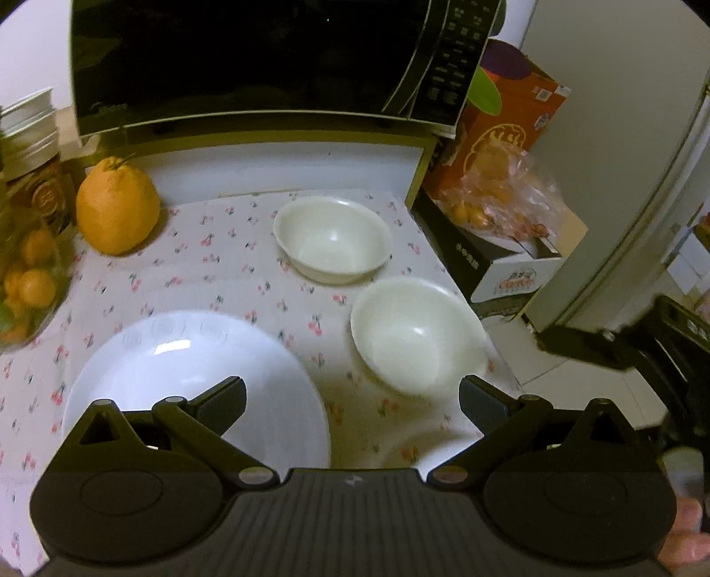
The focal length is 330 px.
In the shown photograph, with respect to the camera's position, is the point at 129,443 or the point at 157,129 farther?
the point at 157,129

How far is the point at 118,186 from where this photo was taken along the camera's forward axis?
0.773ft

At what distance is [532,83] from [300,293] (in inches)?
21.39

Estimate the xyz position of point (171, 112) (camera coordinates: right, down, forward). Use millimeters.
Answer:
(-173, -181, 244)

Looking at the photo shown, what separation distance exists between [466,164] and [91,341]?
665 millimetres

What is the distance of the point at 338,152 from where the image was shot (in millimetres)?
409

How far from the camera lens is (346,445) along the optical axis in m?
0.223

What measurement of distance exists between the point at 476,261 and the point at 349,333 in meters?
0.376

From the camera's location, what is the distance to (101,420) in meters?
0.069

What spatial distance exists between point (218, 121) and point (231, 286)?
211mm

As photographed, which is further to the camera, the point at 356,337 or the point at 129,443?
the point at 356,337

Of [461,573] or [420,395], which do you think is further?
[420,395]

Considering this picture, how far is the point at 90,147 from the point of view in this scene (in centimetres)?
27.2

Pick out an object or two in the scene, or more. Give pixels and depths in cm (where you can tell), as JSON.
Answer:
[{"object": "large orange fruit", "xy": [118, 206], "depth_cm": 23.9}, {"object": "black microwave", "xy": [266, 61], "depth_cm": 24.1}, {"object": "fridge", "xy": [643, 177]}, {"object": "white plate", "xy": [177, 363], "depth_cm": 20.9}]

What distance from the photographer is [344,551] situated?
0.040 metres

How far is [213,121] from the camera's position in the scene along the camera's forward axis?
1.076 ft

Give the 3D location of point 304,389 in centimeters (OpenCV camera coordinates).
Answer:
(-2.9, 5.4, 19.3)

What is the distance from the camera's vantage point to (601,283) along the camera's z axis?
1.874 feet
